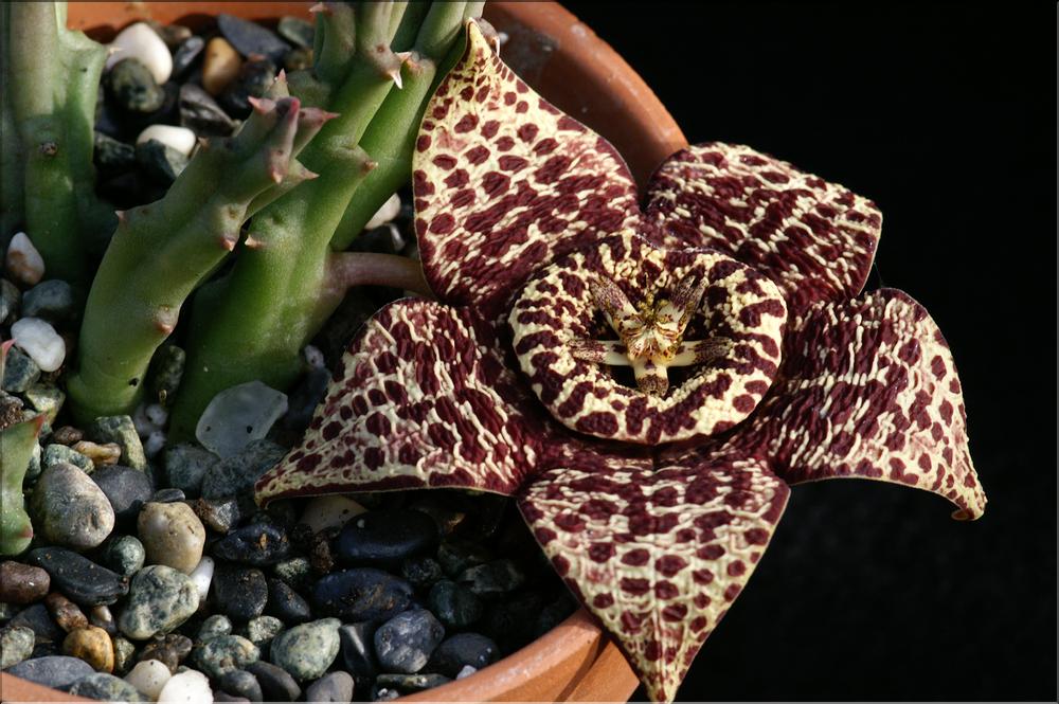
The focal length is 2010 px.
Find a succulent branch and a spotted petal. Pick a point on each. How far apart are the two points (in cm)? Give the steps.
Succulent branch: at (180, 251), depth ≈ 17.4 cm
Spotted petal: at (416, 412), depth ≈ 18.1 cm
Difference in the image plane ≈ 2.5 cm
Depth difference = 18.1 − 17.4 = 0.7 cm
Straight-line distance = √(difference in the image plane² + depth difference²) = √(2.5² + 0.7²) = 2.6 cm
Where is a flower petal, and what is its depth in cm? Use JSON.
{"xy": [507, 183], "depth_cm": 19.4}
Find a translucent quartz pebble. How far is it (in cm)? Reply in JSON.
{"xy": [239, 417], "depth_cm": 19.4}
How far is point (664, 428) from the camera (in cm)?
18.6
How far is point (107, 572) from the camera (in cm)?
17.9
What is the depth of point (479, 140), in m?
0.191
